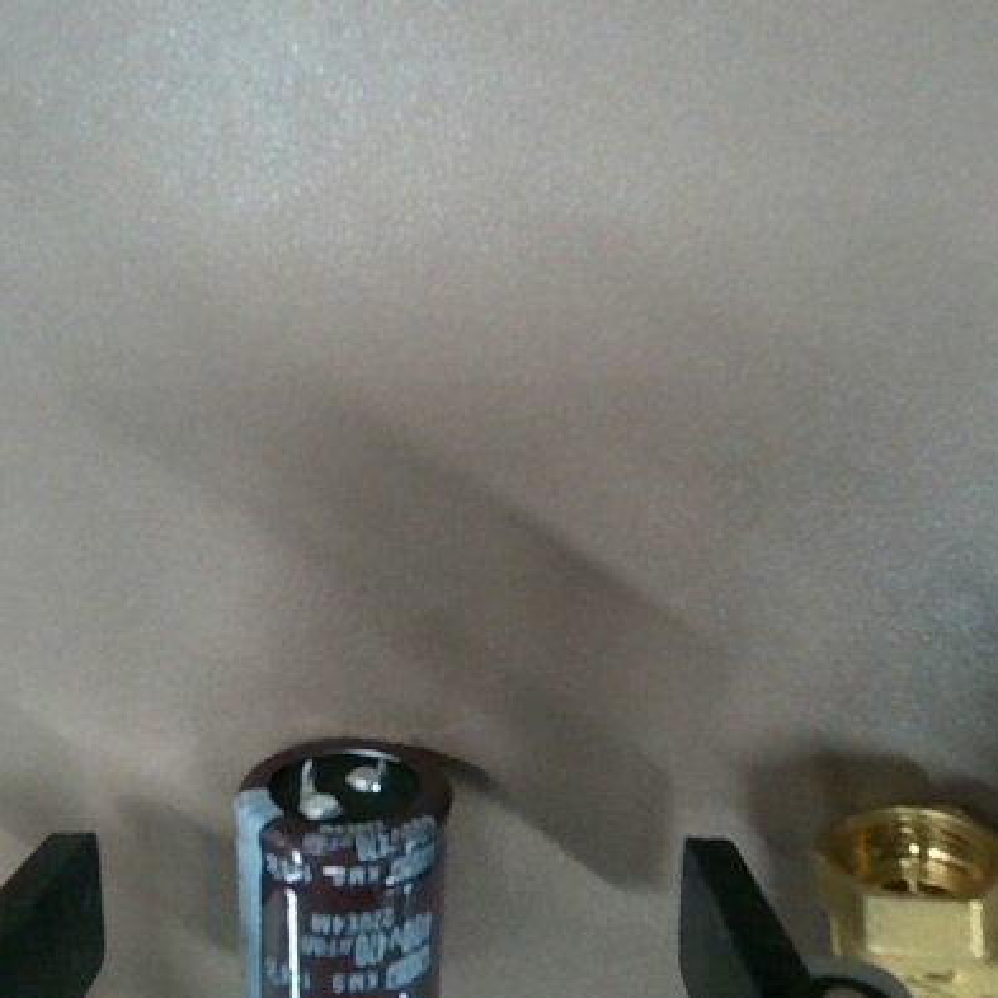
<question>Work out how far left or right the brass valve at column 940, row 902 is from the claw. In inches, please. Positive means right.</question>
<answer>+2.9</answer>
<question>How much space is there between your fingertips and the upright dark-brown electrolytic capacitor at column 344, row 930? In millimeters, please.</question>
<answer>35</answer>
